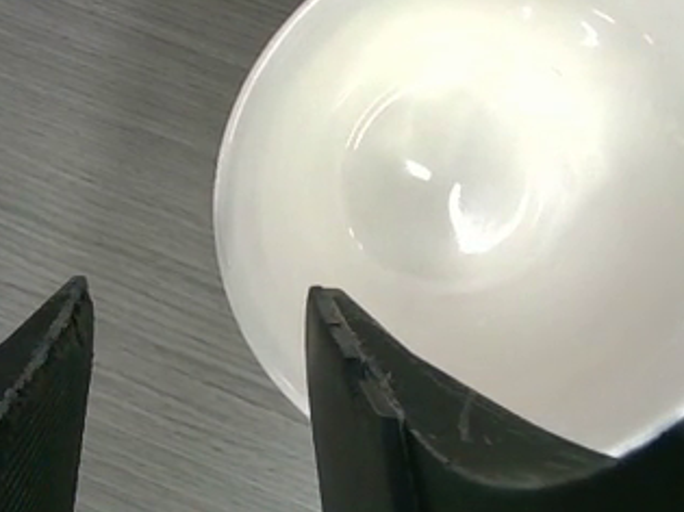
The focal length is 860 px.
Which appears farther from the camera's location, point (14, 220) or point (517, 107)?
point (14, 220)

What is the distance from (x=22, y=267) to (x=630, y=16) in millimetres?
198

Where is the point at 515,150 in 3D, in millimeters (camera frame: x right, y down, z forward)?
(48, -30, 247)

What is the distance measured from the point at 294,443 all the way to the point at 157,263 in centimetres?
7.4

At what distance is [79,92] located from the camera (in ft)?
0.87

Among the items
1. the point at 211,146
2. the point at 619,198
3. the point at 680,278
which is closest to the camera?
the point at 680,278

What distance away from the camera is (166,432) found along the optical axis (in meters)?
0.28

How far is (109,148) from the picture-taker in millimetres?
268

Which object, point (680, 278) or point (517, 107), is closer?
point (680, 278)

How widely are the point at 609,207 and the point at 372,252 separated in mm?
65

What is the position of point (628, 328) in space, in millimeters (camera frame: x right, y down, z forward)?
(65, 16, 209)

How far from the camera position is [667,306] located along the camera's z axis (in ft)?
0.67

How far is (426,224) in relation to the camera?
0.25 m

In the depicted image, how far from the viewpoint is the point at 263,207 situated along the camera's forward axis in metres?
0.19

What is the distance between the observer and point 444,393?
0.324ft

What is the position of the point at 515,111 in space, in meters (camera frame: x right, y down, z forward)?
(0.047, -0.040, 0.242)

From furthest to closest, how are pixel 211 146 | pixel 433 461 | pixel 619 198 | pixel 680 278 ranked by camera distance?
pixel 211 146
pixel 619 198
pixel 680 278
pixel 433 461

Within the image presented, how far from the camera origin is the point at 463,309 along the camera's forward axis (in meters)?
0.25

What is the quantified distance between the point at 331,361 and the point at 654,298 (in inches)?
4.46

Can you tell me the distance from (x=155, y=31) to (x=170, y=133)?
3.3cm

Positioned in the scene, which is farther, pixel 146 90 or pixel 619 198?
pixel 146 90

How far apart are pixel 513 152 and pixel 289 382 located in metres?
0.10

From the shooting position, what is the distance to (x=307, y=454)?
0.28m
